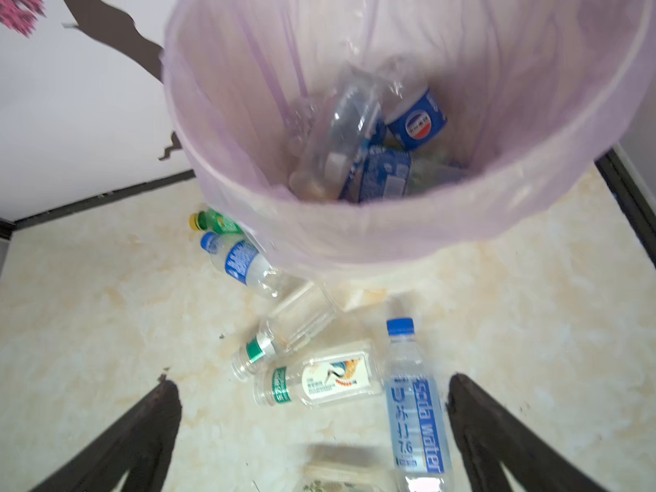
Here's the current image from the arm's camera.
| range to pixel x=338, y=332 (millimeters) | 398 |
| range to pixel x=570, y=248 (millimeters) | 371 |
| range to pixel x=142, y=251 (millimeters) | 504 |
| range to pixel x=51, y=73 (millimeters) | 357 |
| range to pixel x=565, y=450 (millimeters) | 318 |
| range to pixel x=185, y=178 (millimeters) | 549 |
